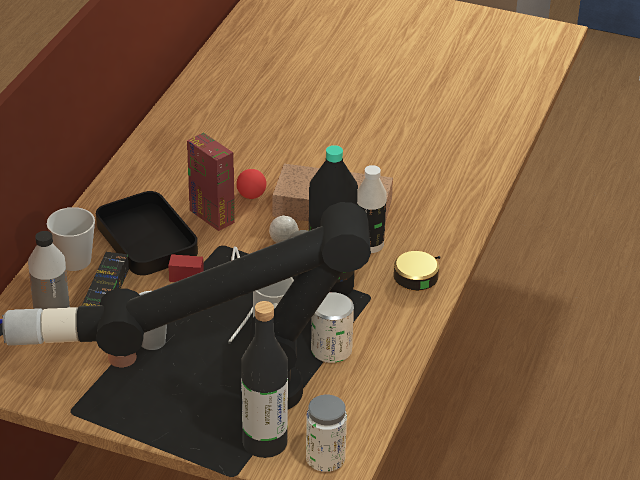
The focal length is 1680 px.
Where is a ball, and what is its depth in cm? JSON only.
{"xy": [282, 228], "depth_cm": 323.2}
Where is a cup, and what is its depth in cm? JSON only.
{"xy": [73, 235], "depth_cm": 313.0}
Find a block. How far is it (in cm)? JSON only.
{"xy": [184, 267], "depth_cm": 315.0}
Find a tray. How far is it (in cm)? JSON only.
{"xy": [146, 231], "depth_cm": 329.0}
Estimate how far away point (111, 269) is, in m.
3.141
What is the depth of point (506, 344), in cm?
410.6
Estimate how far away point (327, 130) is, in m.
3.578
